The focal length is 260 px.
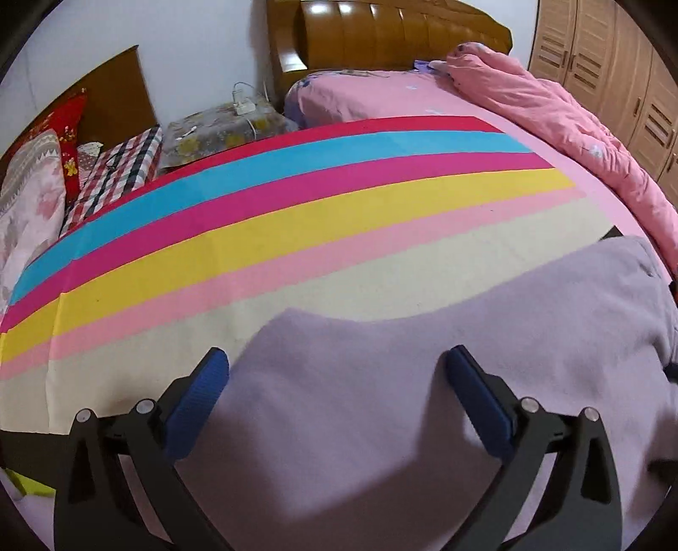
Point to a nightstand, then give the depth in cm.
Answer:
(224, 126), 78.9 cm

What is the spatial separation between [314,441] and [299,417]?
0.01 meters

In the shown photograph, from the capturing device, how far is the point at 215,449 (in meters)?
0.09

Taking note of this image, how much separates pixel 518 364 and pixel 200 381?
147mm

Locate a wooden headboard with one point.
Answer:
(381,33)

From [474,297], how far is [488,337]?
26 millimetres

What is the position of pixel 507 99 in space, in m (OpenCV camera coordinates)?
(0.596, -0.633, 0.615)

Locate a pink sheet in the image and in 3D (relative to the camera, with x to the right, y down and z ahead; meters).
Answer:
[381, 101], at (0.127, -0.520, 0.636)

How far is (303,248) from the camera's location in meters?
0.16

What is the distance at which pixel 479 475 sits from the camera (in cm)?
7.9

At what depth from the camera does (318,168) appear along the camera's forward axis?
21.3 centimetres

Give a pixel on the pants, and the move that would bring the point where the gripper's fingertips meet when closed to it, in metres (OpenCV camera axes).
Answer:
(423, 360), offset (0.040, 0.003, -0.018)

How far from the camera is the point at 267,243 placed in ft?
0.53

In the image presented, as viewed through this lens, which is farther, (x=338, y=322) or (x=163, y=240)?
(x=163, y=240)

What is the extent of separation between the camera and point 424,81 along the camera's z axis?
0.87 meters

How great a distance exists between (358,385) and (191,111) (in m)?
1.43

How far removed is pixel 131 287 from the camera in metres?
0.14

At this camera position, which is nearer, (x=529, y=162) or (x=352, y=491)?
(x=352, y=491)

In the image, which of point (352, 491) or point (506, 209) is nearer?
point (352, 491)

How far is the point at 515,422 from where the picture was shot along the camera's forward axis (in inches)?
2.27

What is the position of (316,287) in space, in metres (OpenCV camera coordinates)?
(-0.011, 0.005, 0.140)
